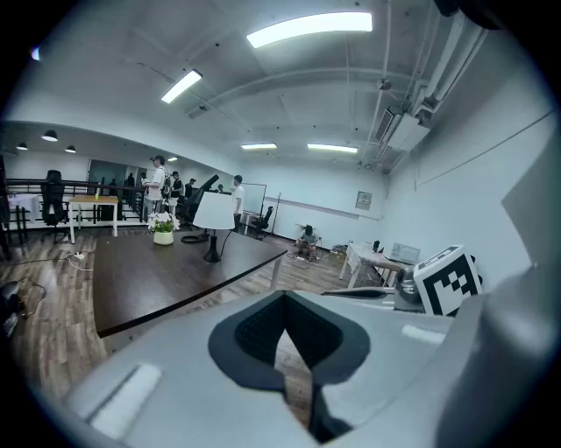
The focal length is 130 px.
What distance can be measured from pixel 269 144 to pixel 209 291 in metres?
3.73

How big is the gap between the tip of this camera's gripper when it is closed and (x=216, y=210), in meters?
0.59

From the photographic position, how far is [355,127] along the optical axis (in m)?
2.39

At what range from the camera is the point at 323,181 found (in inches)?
159.19

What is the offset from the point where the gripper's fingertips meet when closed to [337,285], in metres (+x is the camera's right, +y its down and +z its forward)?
(0.959, 0.990, 1.976)

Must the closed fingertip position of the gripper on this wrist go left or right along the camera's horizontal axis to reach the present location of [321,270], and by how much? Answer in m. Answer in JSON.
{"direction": "right", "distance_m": 0.818}

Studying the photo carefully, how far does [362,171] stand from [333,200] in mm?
1332

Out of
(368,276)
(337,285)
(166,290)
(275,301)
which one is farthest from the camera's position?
(368,276)

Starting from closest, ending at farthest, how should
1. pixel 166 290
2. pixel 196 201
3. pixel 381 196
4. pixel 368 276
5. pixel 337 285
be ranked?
1. pixel 166 290
2. pixel 196 201
3. pixel 337 285
4. pixel 368 276
5. pixel 381 196

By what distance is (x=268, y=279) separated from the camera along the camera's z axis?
1893 millimetres

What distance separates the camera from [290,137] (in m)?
3.48

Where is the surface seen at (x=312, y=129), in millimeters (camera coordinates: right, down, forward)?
(804, -2509, 2923)

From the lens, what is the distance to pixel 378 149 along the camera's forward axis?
8.658 feet

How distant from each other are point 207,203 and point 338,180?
4175mm

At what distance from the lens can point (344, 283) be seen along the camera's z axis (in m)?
2.18

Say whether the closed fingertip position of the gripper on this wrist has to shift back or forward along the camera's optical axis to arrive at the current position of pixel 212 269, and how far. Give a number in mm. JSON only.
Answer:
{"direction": "forward", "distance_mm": 472}

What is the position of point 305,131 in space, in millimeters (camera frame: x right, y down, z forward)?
(649, -2541, 3088)

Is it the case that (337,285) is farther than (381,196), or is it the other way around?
(381,196)

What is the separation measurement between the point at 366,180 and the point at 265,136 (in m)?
3.48

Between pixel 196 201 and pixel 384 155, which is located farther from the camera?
pixel 384 155

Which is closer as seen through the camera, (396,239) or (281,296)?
(281,296)

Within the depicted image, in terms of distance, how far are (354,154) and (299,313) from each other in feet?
14.47

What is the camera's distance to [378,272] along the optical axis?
252.8 cm

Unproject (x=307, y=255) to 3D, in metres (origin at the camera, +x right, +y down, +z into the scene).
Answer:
(0.679, 0.770, 3.388)

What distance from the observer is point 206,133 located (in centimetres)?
347.2

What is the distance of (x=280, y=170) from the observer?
4516mm

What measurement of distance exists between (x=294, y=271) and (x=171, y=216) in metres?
2.13
